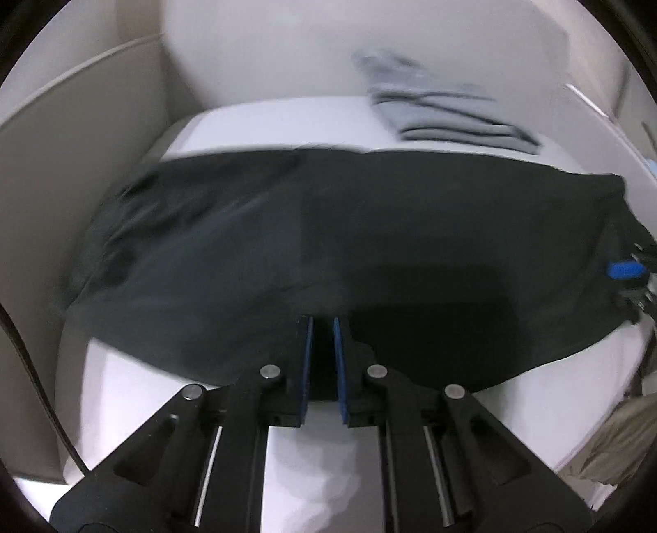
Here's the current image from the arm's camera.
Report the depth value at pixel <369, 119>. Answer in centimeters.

I'd say 30.9 cm.

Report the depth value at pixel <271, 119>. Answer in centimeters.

I'd say 30.9 cm.

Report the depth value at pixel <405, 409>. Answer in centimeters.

I'd say 5.8 cm.

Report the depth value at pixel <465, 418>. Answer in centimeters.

I'd say 5.2 cm.

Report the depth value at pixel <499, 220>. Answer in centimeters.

I'd say 17.7 cm.

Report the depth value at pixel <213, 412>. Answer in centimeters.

I'd say 6.0 cm.

